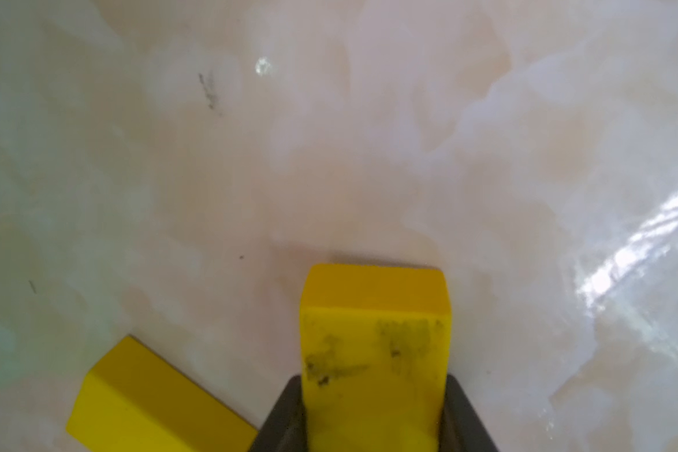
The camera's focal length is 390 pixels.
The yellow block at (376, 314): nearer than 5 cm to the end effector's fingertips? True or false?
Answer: True.
